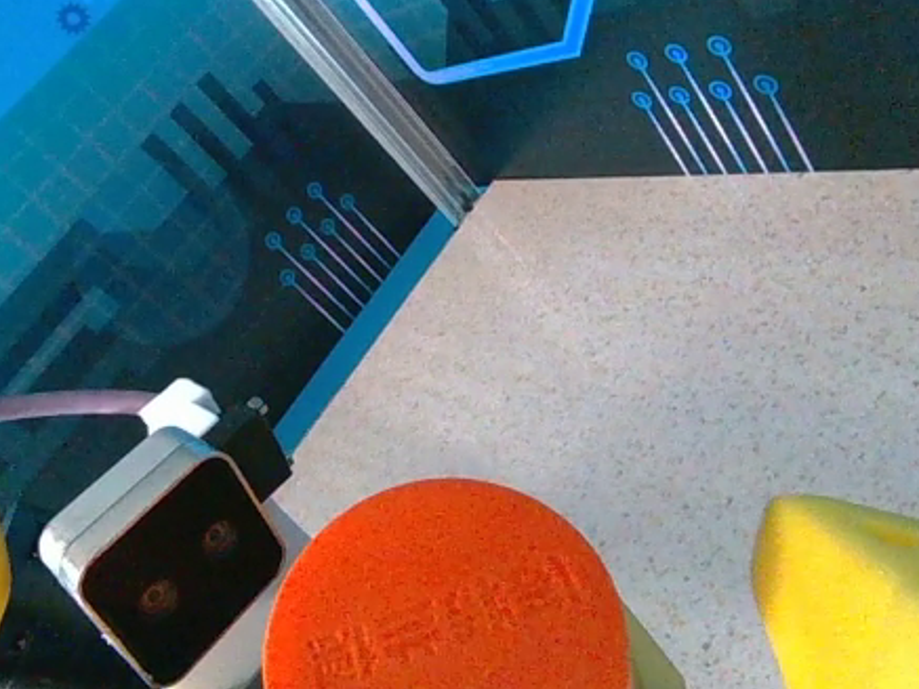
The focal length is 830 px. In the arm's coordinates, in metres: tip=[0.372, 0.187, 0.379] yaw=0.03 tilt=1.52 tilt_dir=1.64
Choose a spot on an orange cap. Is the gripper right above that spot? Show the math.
Orange cap: at (448, 606)
Where the gripper would land: (511, 659)
Offset right in the picture: about -0.007 m
Offset up in the picture: about 0.008 m
Picture right, in the arm's axes = (cos(yaw), sin(yaw)) = (cos(0.03), sin(0.03)) = (1.000, 0.030)
Picture up, in the arm's axes = (-sin(yaw), cos(yaw)) = (-0.030, 1.000)
Move = offset right * picture right + offset up * picture up = -0.007 * (1.000, 0.030) + 0.008 * (-0.030, 1.000) = (-0.007, 0.008) m
Goal = tip + move = (0.372, 0.187) + (-0.007, 0.008) = (0.365, 0.195) m
Length of the move = sqrt((-0.007)^2 + 0.008^2) = 0.011 m
Lined up (within 0.02 m)? 0.011 < 0.02, so yes
